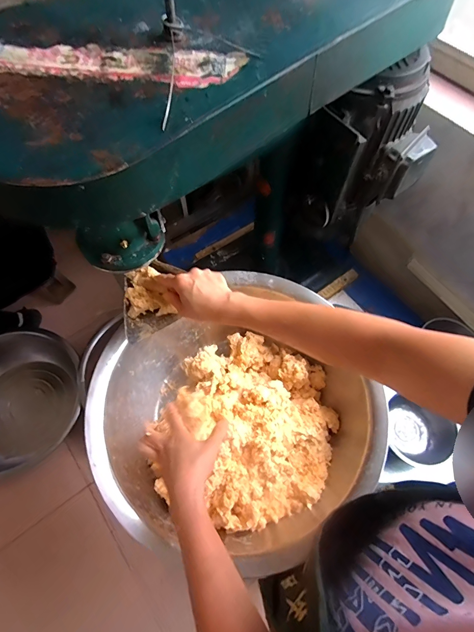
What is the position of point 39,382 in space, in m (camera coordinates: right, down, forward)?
(-0.811, 0.275, 1.345)

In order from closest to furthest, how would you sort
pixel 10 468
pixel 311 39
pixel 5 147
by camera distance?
pixel 5 147 → pixel 311 39 → pixel 10 468

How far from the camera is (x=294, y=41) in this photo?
40.0 cm

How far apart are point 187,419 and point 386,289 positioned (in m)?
0.79

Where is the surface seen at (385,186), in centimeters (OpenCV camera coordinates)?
(29.1, -25.2, 64.8)

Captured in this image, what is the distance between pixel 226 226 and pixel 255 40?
0.70 metres

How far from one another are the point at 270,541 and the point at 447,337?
1.317 ft

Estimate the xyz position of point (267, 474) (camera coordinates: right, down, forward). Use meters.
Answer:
(0.050, 0.264, 0.538)

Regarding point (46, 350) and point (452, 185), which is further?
point (46, 350)

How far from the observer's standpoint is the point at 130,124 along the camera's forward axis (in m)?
0.34

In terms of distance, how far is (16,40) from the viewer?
1.228 ft

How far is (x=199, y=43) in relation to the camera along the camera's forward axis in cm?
39.2

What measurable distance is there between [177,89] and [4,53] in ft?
0.63

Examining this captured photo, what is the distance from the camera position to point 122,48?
1.256 ft

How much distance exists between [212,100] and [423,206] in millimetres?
642

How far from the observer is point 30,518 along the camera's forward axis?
3.903 ft

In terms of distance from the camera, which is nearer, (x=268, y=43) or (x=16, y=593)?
(x=268, y=43)

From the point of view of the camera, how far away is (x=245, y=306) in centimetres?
43.6

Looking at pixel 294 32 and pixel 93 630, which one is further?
pixel 93 630

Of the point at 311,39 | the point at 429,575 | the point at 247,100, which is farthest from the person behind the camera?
the point at 311,39

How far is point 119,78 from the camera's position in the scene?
0.36 m

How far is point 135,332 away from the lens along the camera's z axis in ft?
1.74

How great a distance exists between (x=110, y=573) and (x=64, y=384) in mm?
863
